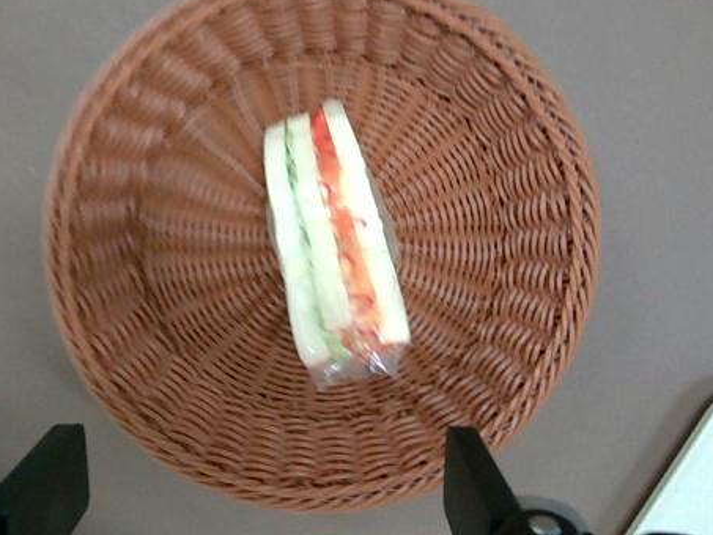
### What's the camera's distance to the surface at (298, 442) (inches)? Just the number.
14.3

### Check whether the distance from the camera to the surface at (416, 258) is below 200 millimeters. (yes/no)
no

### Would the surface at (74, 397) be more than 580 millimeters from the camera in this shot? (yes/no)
no

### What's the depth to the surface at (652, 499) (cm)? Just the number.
41.5

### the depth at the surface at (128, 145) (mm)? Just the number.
327

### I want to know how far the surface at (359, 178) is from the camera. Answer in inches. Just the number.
10.8

